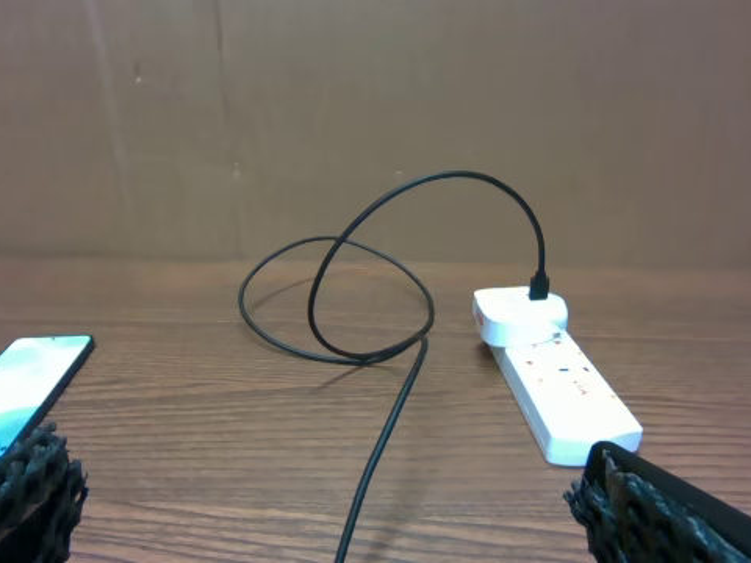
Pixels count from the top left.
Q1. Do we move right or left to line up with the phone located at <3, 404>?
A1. Left!

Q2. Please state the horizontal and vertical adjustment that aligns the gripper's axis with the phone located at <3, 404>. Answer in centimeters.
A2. The sideways and vertical offset from the gripper's axis to the phone located at <3, 404> is 26 centimeters to the left and 17 centimeters down.

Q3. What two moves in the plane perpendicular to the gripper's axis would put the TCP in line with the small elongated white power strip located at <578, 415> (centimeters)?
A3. It's 16 centimeters to the right and 15 centimeters down in the gripper's frame.

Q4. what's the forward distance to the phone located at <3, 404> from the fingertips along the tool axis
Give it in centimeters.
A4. 24 centimeters ahead.

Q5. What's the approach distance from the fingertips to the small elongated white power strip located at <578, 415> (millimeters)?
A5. 197 millimeters.

